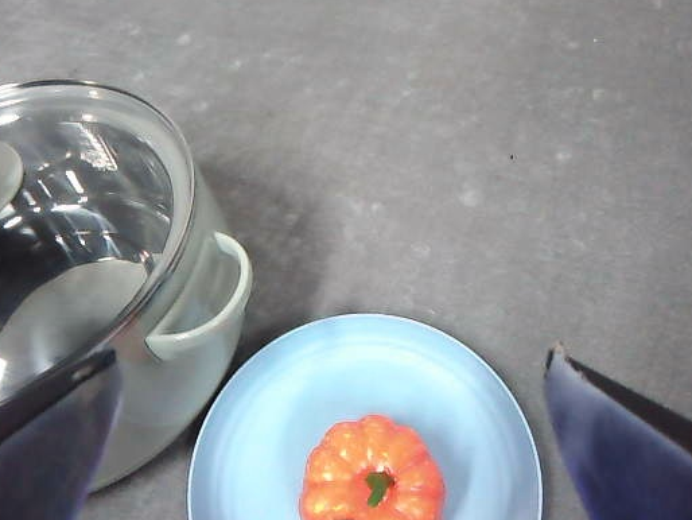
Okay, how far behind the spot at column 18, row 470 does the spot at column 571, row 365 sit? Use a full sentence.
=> The difference in camera distance, the spot at column 571, row 365 minus the spot at column 18, row 470, is 31 millimetres.
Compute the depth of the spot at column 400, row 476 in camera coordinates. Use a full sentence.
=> The range from the camera to the spot at column 400, row 476 is 315 millimetres.
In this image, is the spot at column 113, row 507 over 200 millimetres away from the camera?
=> yes
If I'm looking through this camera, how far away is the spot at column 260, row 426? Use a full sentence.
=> From the viewpoint of this photo, the spot at column 260, row 426 is 388 millimetres away.
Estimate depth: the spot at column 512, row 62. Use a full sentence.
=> Along the camera's viewing axis, the spot at column 512, row 62 is 572 millimetres out.
